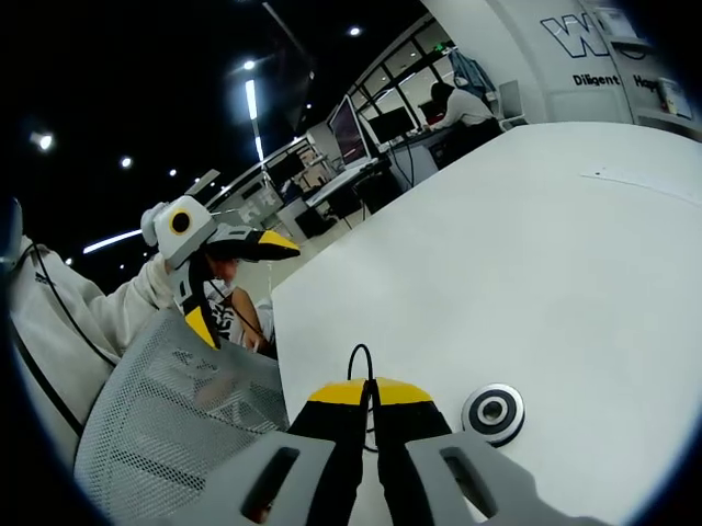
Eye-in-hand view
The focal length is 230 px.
closer to camera (the surface at (467, 367) vs the surface at (282, 190)): The surface at (467, 367).
the surface at (410, 299) → the surface at (295, 220) length: 12.3 feet.
camera-to-surface at (467, 380) distance: 0.5 feet.
the surface at (246, 141) distance from lens: 12.4 feet.
distance camera to the surface at (495, 102): 5.0 feet.
camera proximity the surface at (410, 299) vs the surface at (295, 220): The surface at (410, 299).
